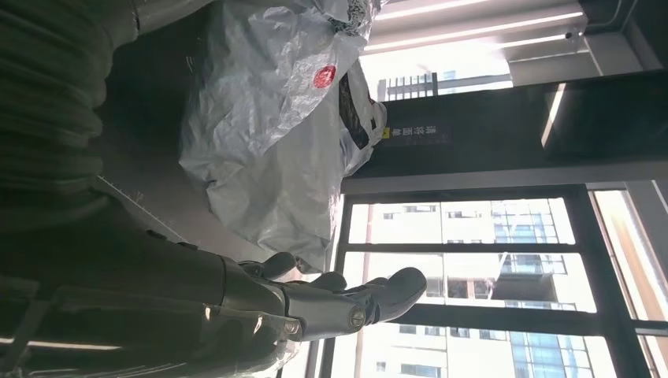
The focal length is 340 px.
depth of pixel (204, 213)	41 centimetres.
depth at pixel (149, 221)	32 centimetres.
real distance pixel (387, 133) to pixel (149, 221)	34 centimetres.
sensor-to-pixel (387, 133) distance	50 centimetres.
